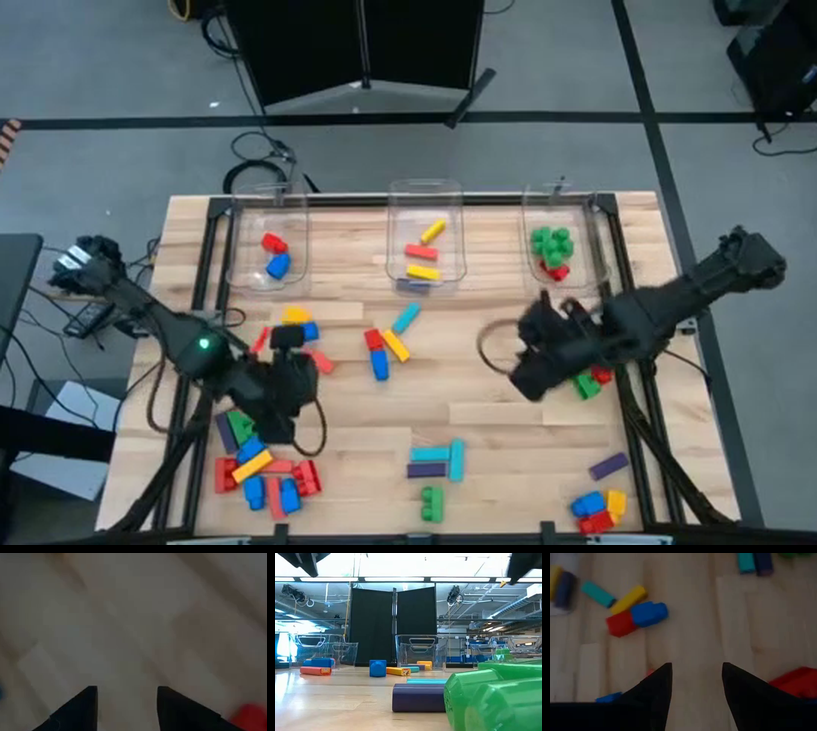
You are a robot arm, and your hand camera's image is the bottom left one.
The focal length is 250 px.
how far forward along the approach axis is the red block located at <262, 724> relative to the finger tips
=> About 111 mm.
Check: the red block located at <262, 724> lies to the left of the end effector? (yes/no)
=> no
Where is the red block located at <262, 724> vertically relative to where my hand is pointing, in the wrist camera image?
=> Estimate: 99 mm down.
